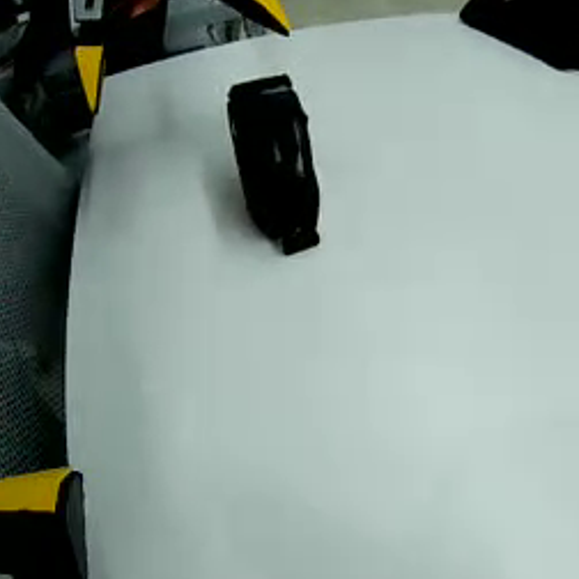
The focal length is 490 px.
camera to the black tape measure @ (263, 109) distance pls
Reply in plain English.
From the viewpoint of this photo, the black tape measure @ (263, 109) is 28.8cm away.
